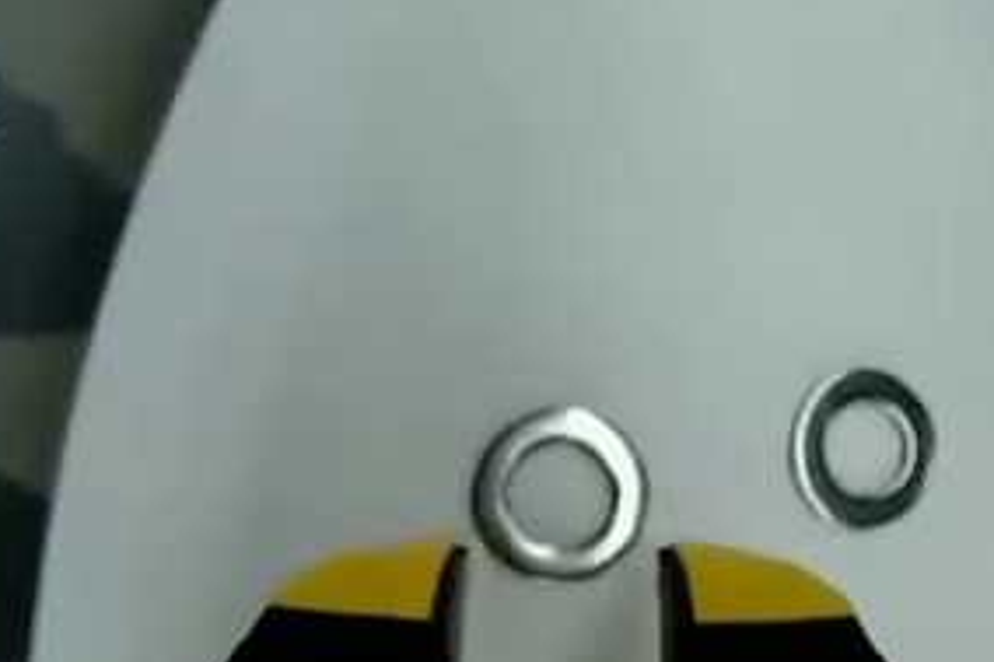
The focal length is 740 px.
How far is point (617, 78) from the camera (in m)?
0.180
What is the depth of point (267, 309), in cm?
15.6
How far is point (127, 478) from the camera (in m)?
0.140
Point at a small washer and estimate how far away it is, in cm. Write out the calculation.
Location: (561, 425)
Edges: (474, 492), (645, 492)
Size in pixels = 645 − 474 = 171 px
True size ≈ 3.5 cm
Distance = focal length × true size ÷ size in pixels = 740 × 3.5 ÷ 171 = 15.1 cm
